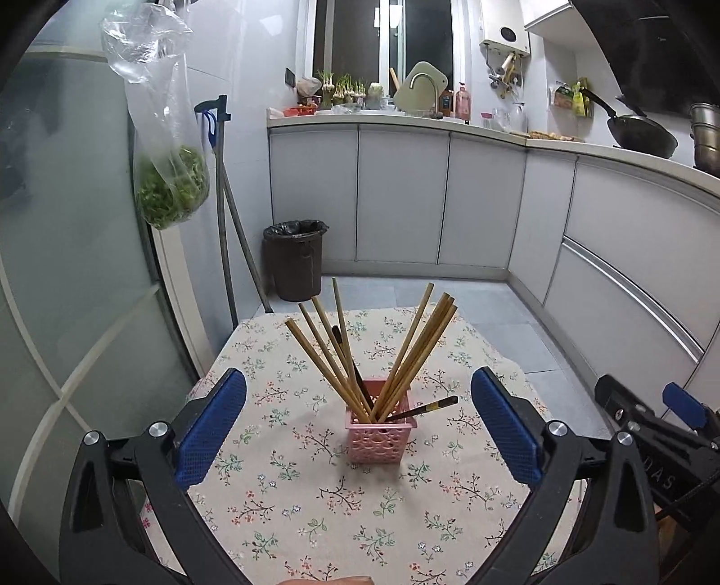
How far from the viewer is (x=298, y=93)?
136.8cm

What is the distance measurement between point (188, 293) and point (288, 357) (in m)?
0.23

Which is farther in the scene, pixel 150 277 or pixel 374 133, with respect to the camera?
pixel 374 133

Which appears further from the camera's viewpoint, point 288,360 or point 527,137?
point 527,137

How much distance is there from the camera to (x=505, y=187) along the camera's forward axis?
3.701 ft

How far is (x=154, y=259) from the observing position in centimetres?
34.9

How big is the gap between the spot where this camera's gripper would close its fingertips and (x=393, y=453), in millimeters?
249

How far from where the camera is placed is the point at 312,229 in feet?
3.96

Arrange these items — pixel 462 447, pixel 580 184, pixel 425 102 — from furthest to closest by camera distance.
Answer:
pixel 425 102 > pixel 580 184 > pixel 462 447

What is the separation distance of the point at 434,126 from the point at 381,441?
1189mm

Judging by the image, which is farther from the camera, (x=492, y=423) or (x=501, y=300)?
(x=501, y=300)

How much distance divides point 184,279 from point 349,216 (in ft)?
3.00

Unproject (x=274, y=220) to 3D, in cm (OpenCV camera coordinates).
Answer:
(-41.4, -35.3, 126.1)

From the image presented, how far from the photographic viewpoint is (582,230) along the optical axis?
72.7 centimetres

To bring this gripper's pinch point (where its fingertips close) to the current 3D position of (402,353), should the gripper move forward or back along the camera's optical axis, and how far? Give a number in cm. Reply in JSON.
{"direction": "forward", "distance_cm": 20.1}

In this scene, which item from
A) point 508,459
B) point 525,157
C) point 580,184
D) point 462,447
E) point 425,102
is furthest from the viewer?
point 425,102

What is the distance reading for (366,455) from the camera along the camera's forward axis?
0.31m

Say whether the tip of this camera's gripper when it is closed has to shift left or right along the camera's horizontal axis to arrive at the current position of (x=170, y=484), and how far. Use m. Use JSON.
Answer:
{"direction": "left", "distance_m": 0.046}

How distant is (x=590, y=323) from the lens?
27.47 inches

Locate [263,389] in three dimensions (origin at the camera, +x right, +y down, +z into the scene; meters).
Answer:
(-0.162, 0.161, 0.428)

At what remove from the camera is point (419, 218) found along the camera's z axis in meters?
1.24

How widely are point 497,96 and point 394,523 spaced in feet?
6.81

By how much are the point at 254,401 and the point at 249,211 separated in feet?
2.63

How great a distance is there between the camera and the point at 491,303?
1192 millimetres

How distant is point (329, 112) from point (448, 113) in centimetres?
75.5

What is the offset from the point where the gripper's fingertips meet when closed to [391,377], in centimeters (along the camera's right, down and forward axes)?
(3.8, 6.8, 19.7)

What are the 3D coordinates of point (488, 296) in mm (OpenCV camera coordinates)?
(625, 11, 1252)
